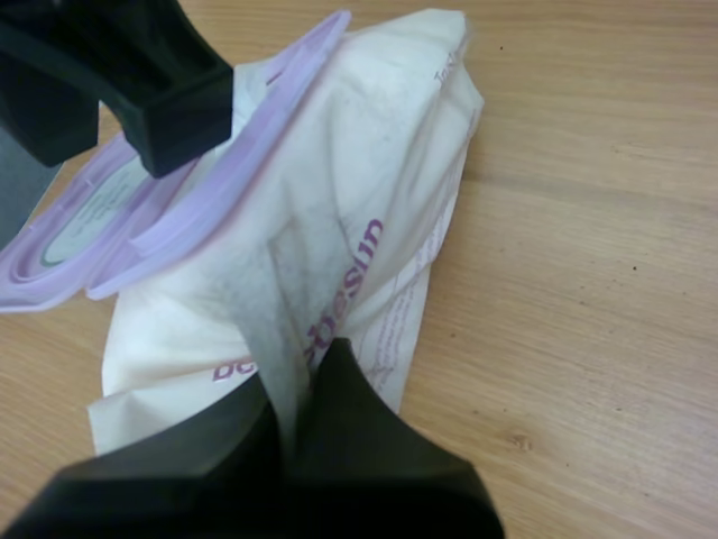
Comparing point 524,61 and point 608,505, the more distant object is point 524,61.
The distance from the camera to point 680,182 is 166 millimetres.
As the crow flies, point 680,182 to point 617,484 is 114 millimetres.
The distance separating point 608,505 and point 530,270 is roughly 83 millimetres.
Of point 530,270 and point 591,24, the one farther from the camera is point 591,24.
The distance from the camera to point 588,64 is 198 millimetres.
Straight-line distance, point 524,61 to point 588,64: 30 millimetres.
